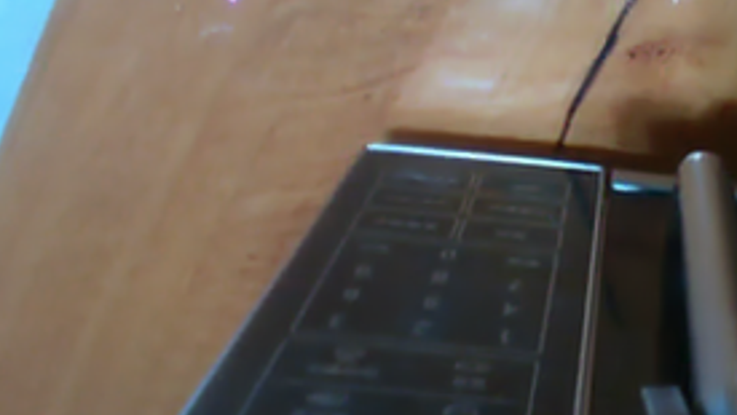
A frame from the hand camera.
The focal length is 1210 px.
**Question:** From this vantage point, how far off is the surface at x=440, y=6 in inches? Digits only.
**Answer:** 15.4

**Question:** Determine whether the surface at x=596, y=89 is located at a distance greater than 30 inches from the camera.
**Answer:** no

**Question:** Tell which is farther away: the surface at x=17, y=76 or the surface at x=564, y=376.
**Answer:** surface at x=17, y=76

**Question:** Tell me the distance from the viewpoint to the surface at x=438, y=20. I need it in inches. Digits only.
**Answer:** 15.5

